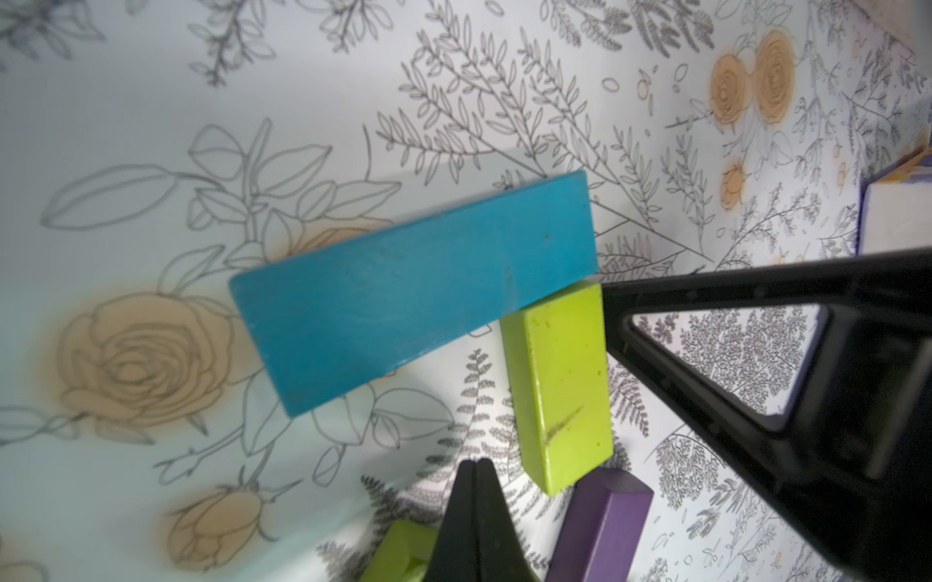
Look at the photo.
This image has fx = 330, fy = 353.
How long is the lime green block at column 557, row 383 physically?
59 mm
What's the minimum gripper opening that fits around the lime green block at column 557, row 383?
32 mm
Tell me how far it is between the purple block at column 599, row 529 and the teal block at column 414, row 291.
110 mm
